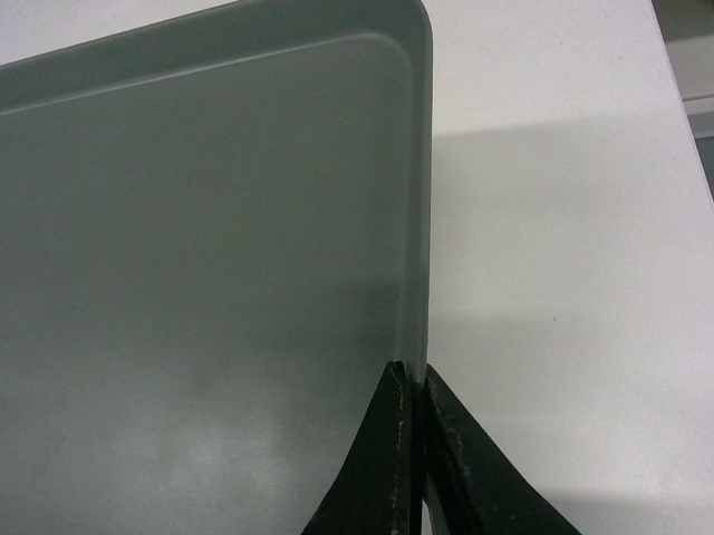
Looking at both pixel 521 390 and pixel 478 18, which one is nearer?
pixel 521 390

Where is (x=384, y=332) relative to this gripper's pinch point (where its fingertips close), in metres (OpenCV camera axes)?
(-0.004, -0.008, 0.012)

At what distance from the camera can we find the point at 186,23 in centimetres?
16.9

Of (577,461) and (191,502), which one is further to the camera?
(577,461)

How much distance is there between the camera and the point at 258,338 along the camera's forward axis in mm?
121

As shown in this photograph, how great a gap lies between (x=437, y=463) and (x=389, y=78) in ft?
0.39

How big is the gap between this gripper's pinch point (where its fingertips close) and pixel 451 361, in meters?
0.12

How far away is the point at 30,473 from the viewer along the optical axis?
12.9 centimetres

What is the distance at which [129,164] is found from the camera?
0.17m

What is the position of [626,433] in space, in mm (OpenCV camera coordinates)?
(110, 66, 187)

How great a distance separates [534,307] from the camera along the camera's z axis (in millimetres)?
218

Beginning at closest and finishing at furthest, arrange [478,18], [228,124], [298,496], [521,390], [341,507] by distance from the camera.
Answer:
[341,507] → [298,496] → [228,124] → [521,390] → [478,18]

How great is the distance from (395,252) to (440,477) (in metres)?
0.06

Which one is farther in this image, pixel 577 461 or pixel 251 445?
pixel 577 461

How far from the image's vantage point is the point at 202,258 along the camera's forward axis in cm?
13.8

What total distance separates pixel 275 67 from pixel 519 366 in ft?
0.54

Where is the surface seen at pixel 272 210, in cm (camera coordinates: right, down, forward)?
(-2.8, -2.0, 13.8)

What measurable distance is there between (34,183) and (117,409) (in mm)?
119

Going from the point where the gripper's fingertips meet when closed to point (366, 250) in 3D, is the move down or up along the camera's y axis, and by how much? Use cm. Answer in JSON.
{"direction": "up", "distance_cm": 3.0}

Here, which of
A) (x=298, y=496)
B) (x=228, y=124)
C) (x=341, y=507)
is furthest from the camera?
(x=228, y=124)

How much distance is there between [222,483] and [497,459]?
0.07 metres

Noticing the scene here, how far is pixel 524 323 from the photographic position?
0.22 meters

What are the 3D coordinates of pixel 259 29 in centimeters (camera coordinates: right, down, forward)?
(-3.9, -9.1, 16.5)

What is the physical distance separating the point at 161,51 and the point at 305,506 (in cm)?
17.5

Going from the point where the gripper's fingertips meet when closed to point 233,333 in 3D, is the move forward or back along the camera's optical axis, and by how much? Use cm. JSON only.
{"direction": "forward", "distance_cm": 2.3}

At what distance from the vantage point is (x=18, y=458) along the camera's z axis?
0.437 ft

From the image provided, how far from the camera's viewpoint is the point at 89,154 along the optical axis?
17.9 cm
